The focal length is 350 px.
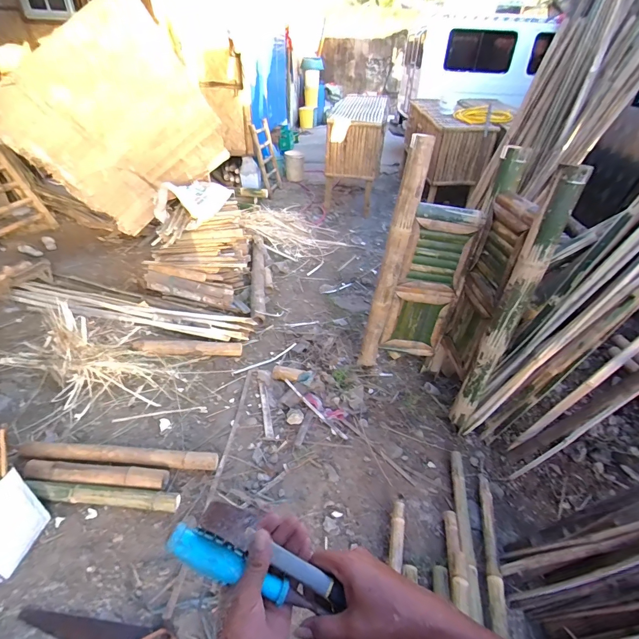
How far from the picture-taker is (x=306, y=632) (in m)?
0.343

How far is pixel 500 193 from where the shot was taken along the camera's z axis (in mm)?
1598

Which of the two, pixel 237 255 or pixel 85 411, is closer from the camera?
pixel 85 411

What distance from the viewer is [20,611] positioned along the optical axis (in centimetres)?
117.2

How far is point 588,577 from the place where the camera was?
1090mm

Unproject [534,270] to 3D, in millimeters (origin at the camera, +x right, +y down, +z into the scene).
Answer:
(817, -187, 1328)

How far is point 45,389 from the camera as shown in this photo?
6.355ft

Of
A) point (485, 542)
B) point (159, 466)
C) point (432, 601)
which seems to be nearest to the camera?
point (432, 601)

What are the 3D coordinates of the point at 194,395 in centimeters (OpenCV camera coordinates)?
(-72.1, 43.9, 201.0)

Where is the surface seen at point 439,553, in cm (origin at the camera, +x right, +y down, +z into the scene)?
(47.7, 92.6, 138.5)

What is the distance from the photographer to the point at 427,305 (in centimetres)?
193.3

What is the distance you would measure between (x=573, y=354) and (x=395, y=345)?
85.9cm

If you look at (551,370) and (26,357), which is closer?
(551,370)

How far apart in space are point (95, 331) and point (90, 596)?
1419 mm

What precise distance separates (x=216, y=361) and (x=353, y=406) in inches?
35.64

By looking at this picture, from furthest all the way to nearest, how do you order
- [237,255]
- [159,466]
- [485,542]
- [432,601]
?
[237,255], [159,466], [485,542], [432,601]

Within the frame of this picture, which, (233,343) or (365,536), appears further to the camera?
(233,343)

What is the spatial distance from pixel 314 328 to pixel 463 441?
1.206m

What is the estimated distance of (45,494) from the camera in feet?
4.685

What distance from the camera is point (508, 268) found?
1459mm

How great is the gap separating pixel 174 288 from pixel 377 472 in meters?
1.832

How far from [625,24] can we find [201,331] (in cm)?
291.4

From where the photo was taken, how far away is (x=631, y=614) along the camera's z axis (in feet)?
3.286
